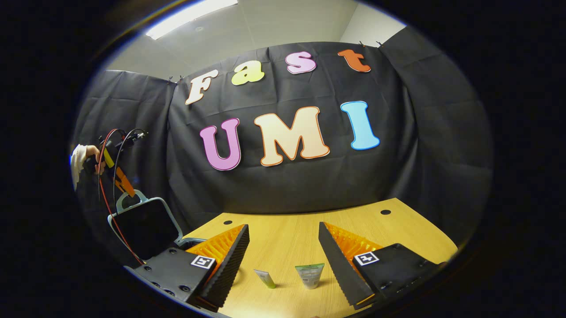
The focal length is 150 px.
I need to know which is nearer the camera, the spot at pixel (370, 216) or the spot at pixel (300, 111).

the spot at pixel (370, 216)

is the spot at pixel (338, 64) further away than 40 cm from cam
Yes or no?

yes

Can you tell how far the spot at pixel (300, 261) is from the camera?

37.0 cm

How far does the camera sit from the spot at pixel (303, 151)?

72.3 cm

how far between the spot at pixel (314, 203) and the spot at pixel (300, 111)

57.4 cm

